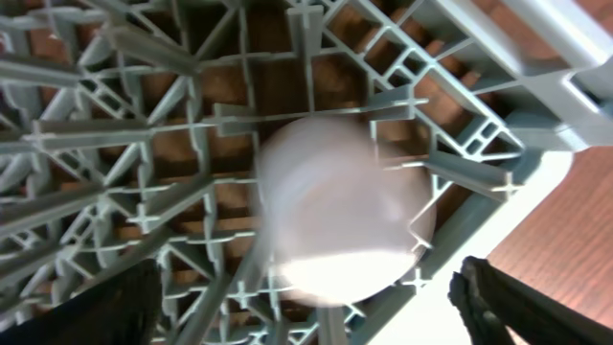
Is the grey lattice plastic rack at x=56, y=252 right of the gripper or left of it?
left
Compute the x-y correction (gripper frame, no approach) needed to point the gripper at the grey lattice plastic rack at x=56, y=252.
6.7 in left, 2.6 in down
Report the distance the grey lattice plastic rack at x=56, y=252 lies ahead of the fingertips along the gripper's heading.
3.8 in
